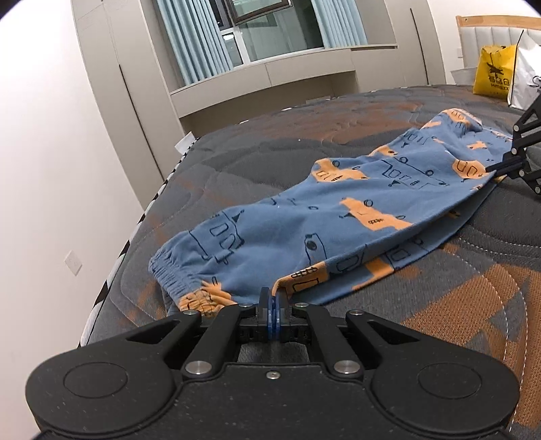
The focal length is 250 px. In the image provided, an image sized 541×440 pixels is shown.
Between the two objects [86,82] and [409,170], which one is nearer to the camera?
[409,170]

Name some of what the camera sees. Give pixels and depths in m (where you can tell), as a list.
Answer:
- elastic cuff [169, 271]: 0.224 m
- white bag [524, 73]
- yellow bag [492, 73]
- white wall [51, 169]

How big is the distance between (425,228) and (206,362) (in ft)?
0.667

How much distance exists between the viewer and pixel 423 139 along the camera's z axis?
32.0cm

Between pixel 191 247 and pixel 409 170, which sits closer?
pixel 191 247

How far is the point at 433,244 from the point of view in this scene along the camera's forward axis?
0.181m

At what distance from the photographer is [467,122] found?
1.149ft

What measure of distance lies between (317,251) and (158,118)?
1812mm

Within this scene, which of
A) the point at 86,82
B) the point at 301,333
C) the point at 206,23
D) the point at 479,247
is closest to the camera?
the point at 301,333

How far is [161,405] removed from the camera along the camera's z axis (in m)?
0.046

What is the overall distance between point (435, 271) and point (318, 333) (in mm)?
125

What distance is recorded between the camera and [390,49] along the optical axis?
1.490 meters

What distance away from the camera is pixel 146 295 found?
239 millimetres

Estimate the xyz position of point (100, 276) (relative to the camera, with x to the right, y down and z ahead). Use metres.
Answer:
(-0.982, 0.246, 1.172)

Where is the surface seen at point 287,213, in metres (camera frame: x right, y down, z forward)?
(0.012, -0.017, 0.227)

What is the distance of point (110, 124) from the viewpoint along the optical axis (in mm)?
1487

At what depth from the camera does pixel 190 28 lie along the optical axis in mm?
1555

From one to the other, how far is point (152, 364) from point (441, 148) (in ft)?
1.232
